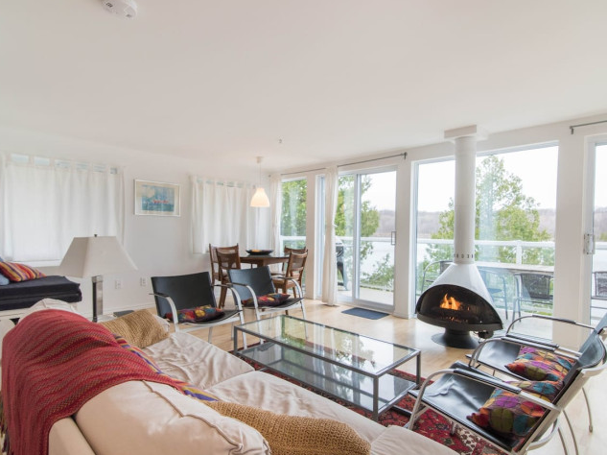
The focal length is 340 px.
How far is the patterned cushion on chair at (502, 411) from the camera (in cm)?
141.7
